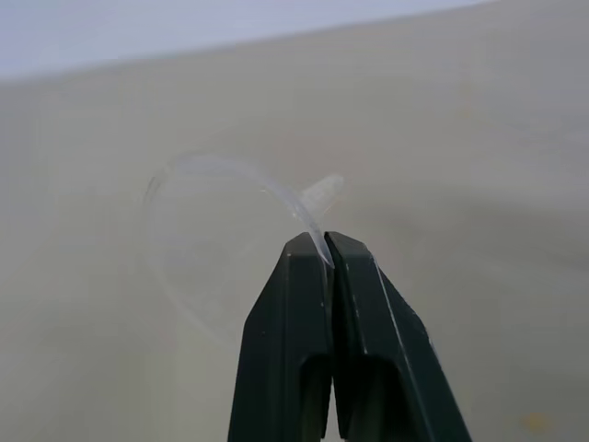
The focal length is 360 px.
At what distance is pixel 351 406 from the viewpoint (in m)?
0.065

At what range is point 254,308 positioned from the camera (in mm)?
68

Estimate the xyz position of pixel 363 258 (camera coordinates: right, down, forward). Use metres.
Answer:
(0.014, 0.008, 0.076)

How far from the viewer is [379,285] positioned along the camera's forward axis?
70 mm

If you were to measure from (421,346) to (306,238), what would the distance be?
0.035 metres

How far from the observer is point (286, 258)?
0.249ft

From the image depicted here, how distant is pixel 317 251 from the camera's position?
0.254ft

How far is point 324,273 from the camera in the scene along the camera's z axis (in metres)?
0.071

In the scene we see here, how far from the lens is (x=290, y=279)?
6.9 cm

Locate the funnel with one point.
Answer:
(217, 234)

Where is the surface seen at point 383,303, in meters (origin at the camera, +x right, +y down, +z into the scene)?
(0.016, 0.015, 0.066)

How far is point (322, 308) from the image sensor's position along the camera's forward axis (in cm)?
6.4

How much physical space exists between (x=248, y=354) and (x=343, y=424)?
2.5cm
